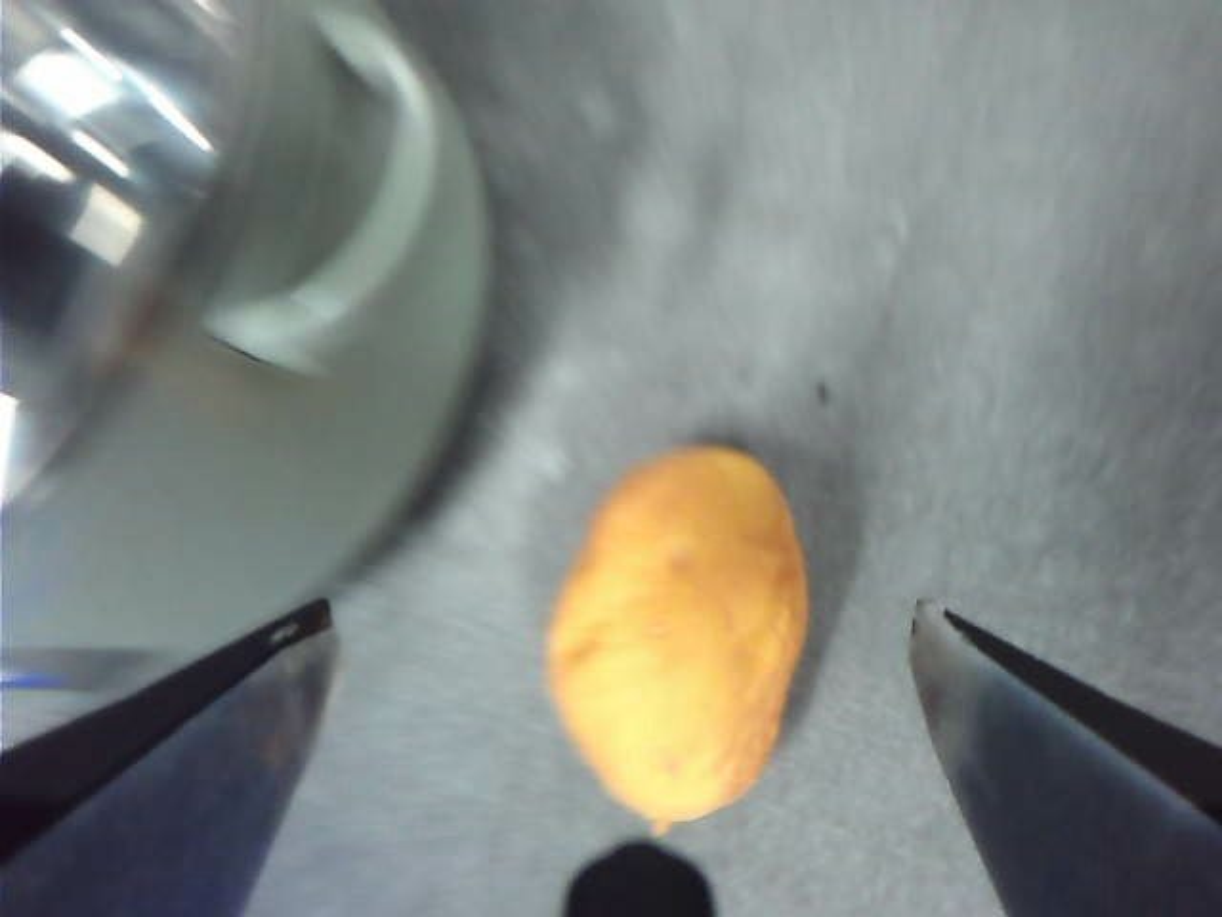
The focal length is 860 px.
Does the potato seen at (676,629) measure less than 0.032 m from side to side? (yes/no) No.
Longest side of the potato seen at (676,629) — how long? 0.094 m.
